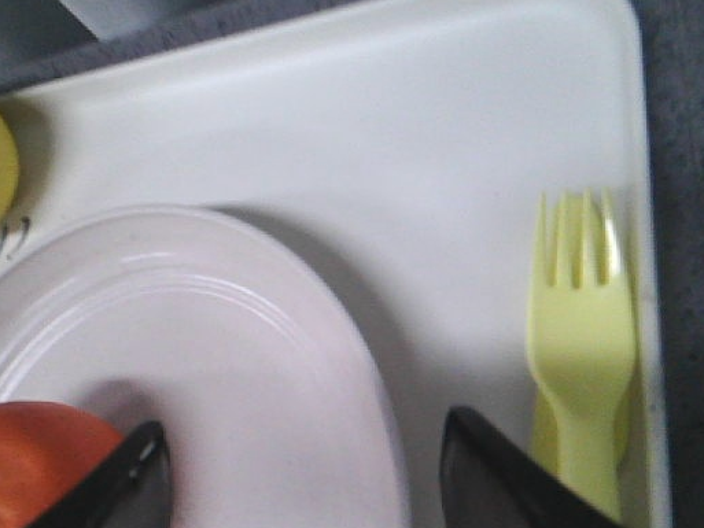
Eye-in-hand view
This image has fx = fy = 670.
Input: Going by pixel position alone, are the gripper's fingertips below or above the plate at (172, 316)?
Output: below
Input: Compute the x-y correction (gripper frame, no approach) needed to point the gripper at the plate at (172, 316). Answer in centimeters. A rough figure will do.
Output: left: 5 cm and down: 2 cm
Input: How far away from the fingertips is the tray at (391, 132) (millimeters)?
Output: around 128 mm
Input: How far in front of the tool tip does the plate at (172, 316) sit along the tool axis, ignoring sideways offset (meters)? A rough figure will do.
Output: around 0.11 m
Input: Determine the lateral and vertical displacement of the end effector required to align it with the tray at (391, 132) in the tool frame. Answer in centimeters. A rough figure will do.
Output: right: 3 cm and up: 4 cm
